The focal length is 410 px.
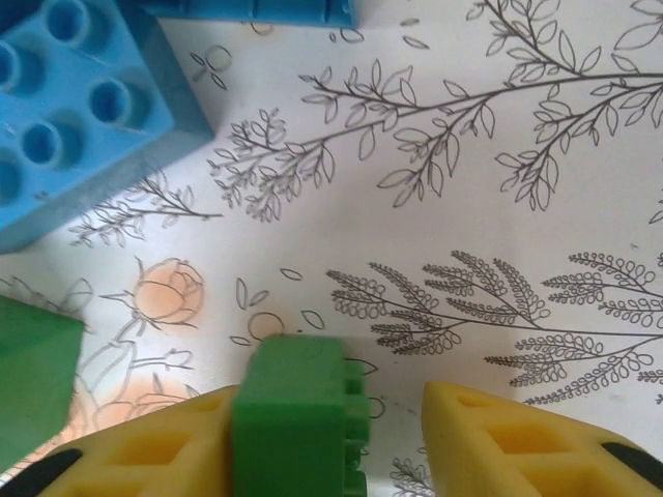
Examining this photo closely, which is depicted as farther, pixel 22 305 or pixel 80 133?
pixel 22 305

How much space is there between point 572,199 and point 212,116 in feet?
0.273

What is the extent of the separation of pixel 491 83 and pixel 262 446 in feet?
0.280

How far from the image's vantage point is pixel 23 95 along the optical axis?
77 mm

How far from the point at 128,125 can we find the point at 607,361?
112 millimetres

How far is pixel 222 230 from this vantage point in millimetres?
97

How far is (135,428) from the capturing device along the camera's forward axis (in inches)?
2.76

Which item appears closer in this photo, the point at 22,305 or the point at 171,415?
the point at 171,415

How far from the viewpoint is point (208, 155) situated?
0.096 metres

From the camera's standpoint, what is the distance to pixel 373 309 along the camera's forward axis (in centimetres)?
9.5

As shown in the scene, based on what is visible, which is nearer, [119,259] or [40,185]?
[40,185]

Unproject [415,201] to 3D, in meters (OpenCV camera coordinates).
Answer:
(0.018, -0.011, 0.091)

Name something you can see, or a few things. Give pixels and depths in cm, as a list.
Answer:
- blue brick [73, 115]: 7.7 cm
- green lego [295, 415]: 6.9 cm

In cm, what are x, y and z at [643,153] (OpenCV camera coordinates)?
(6.6, -2.0, 8.5)

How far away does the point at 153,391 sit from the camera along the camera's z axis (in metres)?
0.105

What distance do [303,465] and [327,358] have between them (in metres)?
0.022

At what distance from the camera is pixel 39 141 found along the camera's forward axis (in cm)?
7.8

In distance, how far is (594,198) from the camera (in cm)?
8.7
